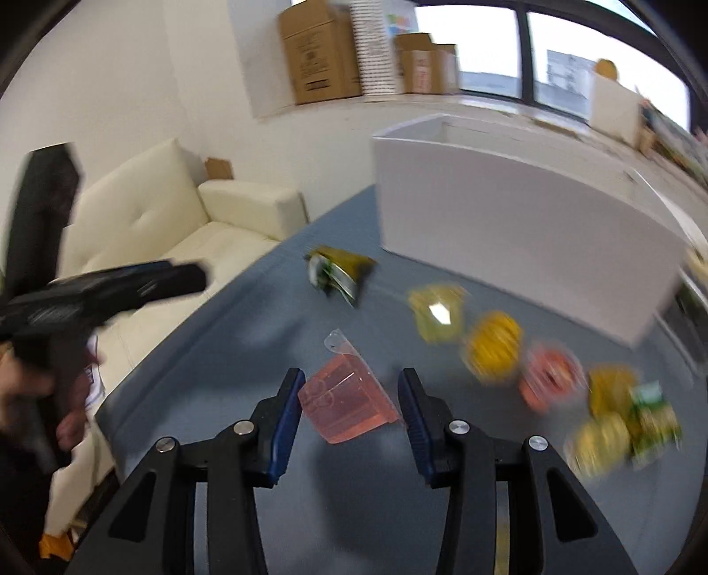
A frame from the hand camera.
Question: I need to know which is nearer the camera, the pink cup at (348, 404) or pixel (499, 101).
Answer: pink cup at (348, 404)

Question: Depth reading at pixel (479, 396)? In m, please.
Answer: 0.159

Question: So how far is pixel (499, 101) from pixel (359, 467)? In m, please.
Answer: 0.963

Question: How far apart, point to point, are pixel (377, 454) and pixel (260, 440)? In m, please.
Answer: 0.098

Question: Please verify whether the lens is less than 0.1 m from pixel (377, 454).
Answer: Nope

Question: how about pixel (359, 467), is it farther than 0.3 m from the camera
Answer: Nope

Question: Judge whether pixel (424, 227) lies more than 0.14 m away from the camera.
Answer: Yep

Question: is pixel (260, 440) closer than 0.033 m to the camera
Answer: Nope

